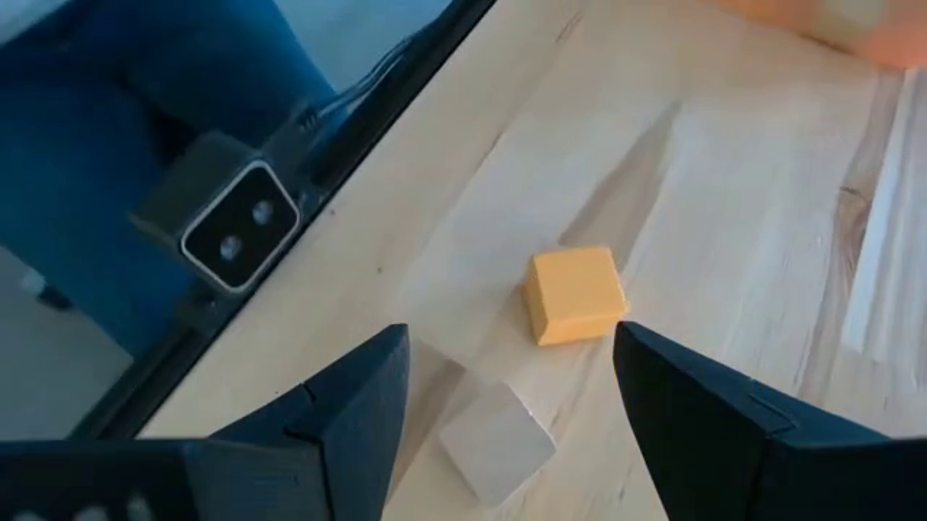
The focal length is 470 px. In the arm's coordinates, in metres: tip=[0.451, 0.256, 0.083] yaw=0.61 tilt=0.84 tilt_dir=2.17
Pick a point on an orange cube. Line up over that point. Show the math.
Orange cube: pixel (575, 294)
Spot straight below the gripper: (503, 390)
Error right in the picture ≈ 0.028 m
Error up in the picture ≈ 0.035 m
Picture right, in the arm's axes = (cos(yaw), sin(yaw)) = (cos(0.61), sin(0.61)) = (0.820, 0.573)
Picture up, in the arm's axes = (-sin(yaw), cos(yaw)) = (-0.573, 0.820)
Move = error right × picture right + error up × picture up = 0.028 × (0.820, 0.573) + 0.035 × (-0.573, 0.820) = (0.003, 0.045) m
New position = tip + move = (0.451, 0.256) + (0.003, 0.045) = (0.454, 0.301) m
Distance to move = √(0.003² + 0.045²) = 0.045 m
Lined up to begin with (within 0.02 m)? 0.045 ≥ 0.02, so no
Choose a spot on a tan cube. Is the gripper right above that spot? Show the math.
Tan cube: pixel (496, 437)
Spot straight below the gripper: (503, 390)
Error right in the picture ≈ -0.003 m
Error up in the picture ≈ -0.015 m
Picture right, in the arm's axes = (cos(yaw), sin(yaw)) = (cos(0.61), sin(0.61)) = (0.820, 0.573)
Picture up, in the arm's axes = (-sin(yaw), cos(yaw)) = (-0.573, 0.820)
Move = error right × picture right + error up × picture up = -0.003 × (0.820, 0.573) + (-0.015) × (-0.573, 0.820) = (0.006, -0.014) m
New position = tip + move = (0.451, 0.256) + (0.006, -0.014) = (0.457, 0.242) m
Distance to move = √(0.006² + (-0.014)²) = 0.015 m
Lined up (within 0.02 m)? 0.015 < 0.02, so yes
